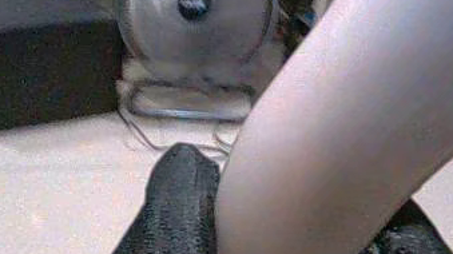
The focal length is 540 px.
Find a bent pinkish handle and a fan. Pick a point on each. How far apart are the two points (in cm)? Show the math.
Bent pinkish handle: pixel (434, 47), depth ≈ 5.9 cm
Fan: pixel (197, 0), depth ≈ 135.8 cm
Difference across the image ≈ 34.1 cm
Depth difference = 135.8 - 5.9 = 129.9 cm
Distance = √(difference across the image² + depth difference²) = √(34.1² + 129.9²) = 134.3 cm
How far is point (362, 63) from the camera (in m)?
0.06
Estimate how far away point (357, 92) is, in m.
0.06
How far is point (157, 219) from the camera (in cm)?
6.9
